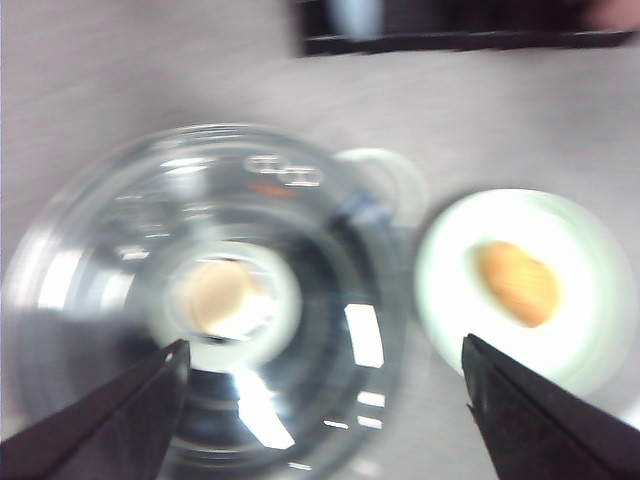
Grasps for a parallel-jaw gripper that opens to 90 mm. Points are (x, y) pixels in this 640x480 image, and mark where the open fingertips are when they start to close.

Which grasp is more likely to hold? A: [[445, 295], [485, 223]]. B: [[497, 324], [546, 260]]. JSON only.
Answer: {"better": "B", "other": "slips"}

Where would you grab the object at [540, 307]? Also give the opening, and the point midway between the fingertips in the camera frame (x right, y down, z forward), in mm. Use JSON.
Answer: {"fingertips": [[478, 308], [539, 252]], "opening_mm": 90, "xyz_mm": [173, 40, 446]}

